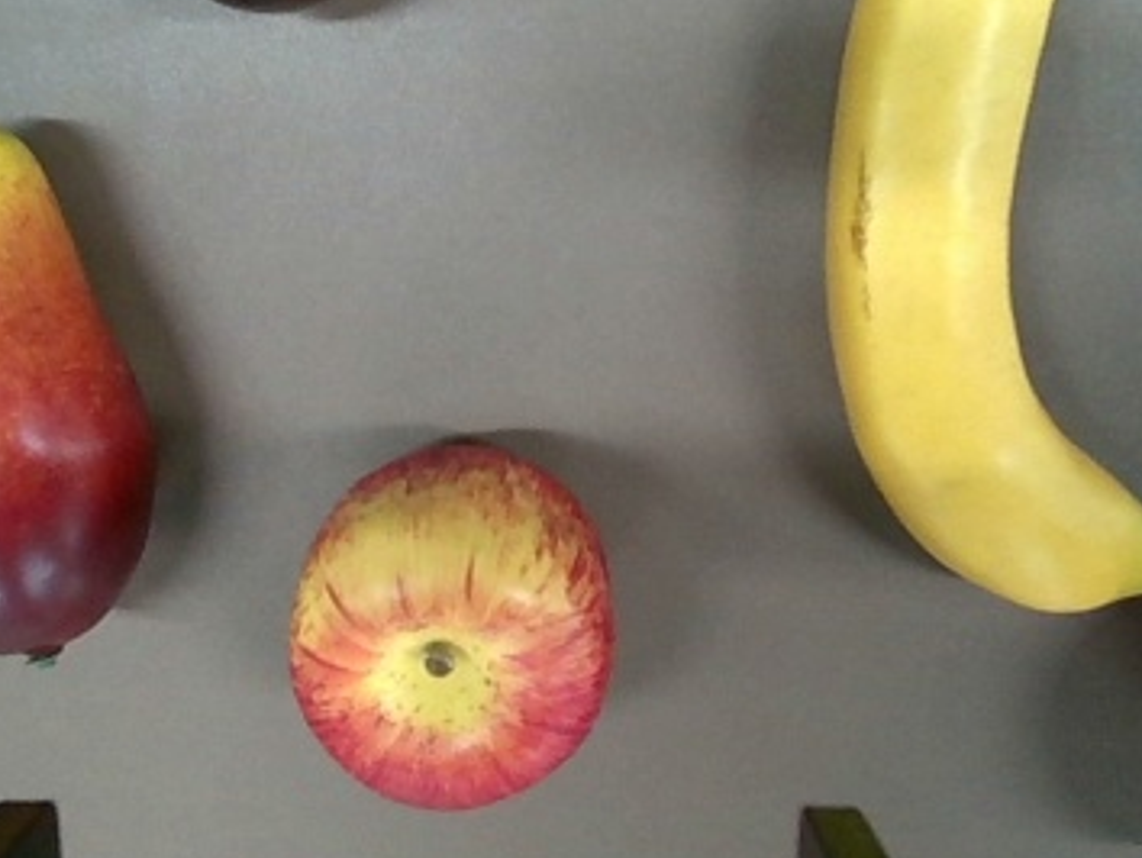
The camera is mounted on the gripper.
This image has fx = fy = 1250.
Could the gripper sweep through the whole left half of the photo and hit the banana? no
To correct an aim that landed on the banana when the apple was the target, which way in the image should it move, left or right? left
